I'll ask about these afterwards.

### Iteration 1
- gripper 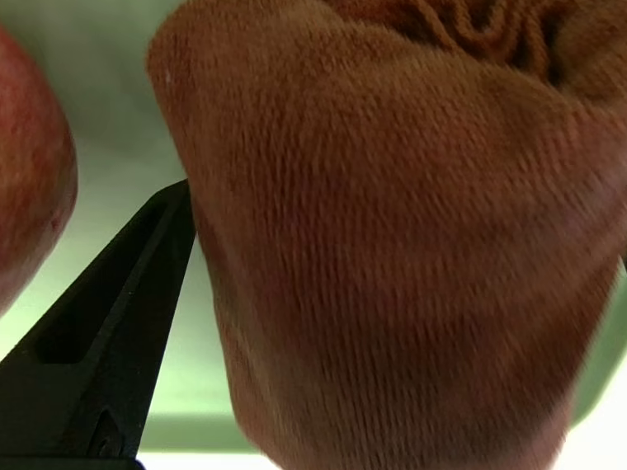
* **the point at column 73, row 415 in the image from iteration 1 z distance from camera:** 6.8 centimetres

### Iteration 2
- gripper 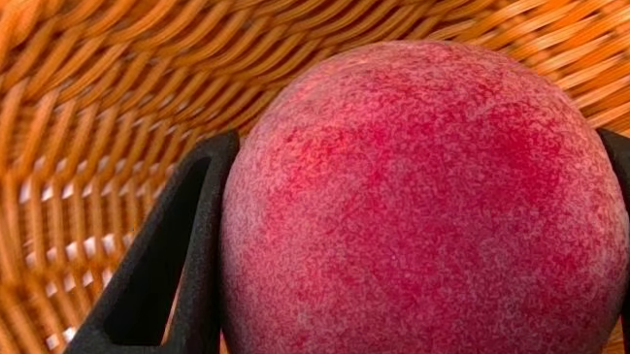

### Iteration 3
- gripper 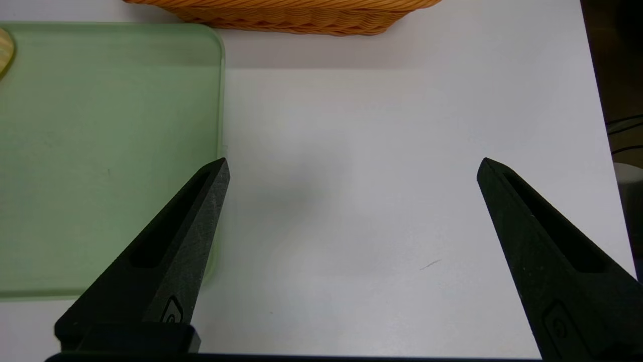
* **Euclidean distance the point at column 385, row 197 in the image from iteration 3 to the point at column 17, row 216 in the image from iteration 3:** 34.6 centimetres

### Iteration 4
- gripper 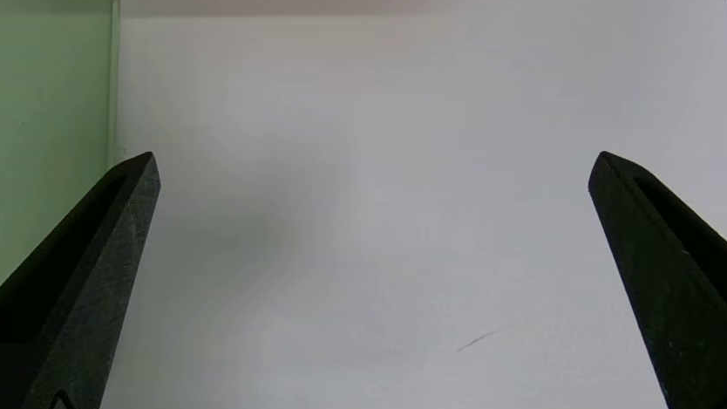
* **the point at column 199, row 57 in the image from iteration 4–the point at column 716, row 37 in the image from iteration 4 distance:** 34.9 centimetres
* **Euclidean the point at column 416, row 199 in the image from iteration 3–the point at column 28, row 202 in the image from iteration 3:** 37.1 centimetres
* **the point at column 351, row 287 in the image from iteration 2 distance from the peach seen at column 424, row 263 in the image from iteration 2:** 1.0 centimetres
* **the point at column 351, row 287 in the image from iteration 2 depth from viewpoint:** 8.2 centimetres
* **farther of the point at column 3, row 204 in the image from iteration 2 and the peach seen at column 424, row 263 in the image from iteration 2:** the point at column 3, row 204 in the image from iteration 2
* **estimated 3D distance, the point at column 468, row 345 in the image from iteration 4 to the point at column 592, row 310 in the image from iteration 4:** 7.9 centimetres
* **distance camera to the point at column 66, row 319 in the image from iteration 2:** 16.7 centimetres
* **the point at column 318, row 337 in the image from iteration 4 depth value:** 31.5 centimetres
